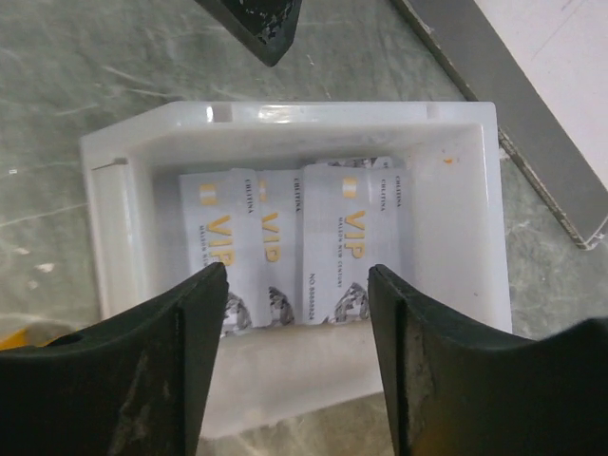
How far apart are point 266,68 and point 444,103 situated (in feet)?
0.35

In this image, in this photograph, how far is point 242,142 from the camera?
157mm

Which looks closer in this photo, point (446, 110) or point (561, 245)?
point (446, 110)

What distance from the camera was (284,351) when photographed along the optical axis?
0.631ft

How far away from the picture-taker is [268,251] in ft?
0.67

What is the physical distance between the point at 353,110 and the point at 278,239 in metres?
0.08

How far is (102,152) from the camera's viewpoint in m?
0.15

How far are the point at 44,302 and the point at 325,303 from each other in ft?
0.46

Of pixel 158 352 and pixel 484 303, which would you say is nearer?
pixel 158 352

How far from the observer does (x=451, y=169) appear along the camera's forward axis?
0.620ft

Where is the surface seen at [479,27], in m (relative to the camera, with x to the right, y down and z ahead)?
(0.115, -0.136, 0.254)

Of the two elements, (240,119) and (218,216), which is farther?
(218,216)

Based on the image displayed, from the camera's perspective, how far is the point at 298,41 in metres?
0.22

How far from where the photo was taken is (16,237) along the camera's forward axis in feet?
0.59

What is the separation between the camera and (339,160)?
0.693ft

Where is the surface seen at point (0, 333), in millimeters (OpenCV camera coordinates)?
(-149, 52, 177)

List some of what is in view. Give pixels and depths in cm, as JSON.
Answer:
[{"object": "white bin", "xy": [285, 138], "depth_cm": 15.6}]

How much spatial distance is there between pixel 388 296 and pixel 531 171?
0.22 metres
